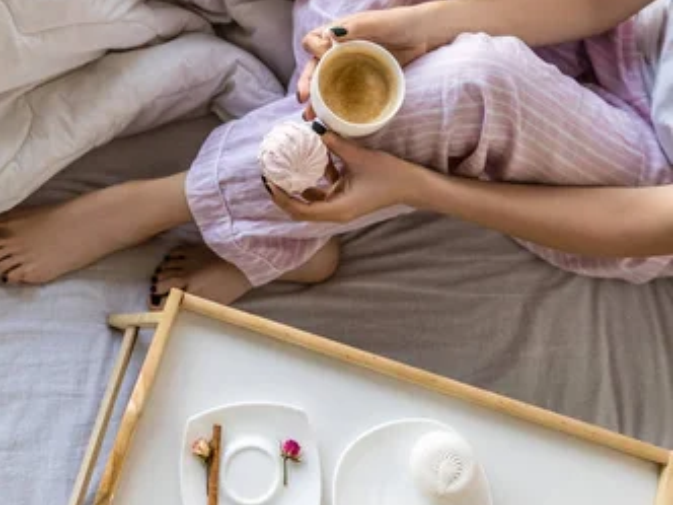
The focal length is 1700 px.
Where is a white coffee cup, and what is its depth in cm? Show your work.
Location: (388, 69)
Edges: (333, 130), (382, 47)
Apparent size = √((382 - 333)² + (130 - 47)²) = 96 px
Real size ≈ 8.8 cm
Depth = focal length × real size / apparent size = 1700 × 8.8 / 96 = 155.8 cm
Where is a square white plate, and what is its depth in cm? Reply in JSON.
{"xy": [252, 477], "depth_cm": 149.1}
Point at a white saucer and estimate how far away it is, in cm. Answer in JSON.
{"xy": [398, 491], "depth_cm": 149.1}
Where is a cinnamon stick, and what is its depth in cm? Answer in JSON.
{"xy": [215, 471], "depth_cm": 147.8}
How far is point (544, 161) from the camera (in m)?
1.683
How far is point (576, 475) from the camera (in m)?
1.509
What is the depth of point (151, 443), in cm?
148.4
